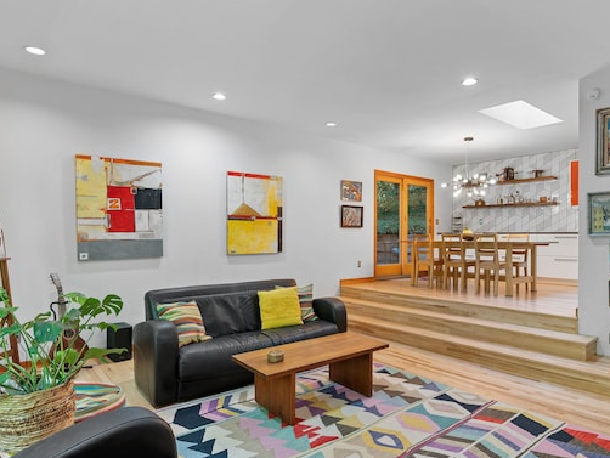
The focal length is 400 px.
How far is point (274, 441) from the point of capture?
96.9 inches

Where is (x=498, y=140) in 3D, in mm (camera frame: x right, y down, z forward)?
(3058, -1406, 6602)

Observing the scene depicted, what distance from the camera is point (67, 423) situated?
2176 millimetres

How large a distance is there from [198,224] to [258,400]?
248 cm

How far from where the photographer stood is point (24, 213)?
3613mm

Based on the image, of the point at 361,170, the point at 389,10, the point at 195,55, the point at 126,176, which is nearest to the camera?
the point at 389,10

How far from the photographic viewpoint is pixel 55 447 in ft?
4.19

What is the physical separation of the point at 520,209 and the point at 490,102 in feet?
13.9

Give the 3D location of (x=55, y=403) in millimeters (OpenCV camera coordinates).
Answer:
(-1385, 969, 2081)

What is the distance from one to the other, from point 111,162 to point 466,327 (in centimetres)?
432

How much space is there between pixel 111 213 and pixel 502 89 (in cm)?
429

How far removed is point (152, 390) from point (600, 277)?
13.6 ft

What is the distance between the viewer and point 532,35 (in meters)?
3.20

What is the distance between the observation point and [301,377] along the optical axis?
142 inches

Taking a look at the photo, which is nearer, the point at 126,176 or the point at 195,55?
the point at 195,55

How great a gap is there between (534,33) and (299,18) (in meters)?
1.79

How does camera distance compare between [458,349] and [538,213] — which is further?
[538,213]

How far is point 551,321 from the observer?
4283 mm

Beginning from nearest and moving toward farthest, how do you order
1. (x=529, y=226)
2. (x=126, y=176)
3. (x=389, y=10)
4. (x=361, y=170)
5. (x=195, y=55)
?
1. (x=389, y=10)
2. (x=195, y=55)
3. (x=126, y=176)
4. (x=361, y=170)
5. (x=529, y=226)

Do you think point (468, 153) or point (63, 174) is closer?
point (63, 174)

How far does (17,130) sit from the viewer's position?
141 inches

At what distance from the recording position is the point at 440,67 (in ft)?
12.3

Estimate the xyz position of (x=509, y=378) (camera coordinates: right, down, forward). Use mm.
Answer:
(1877, 1384, 3794)
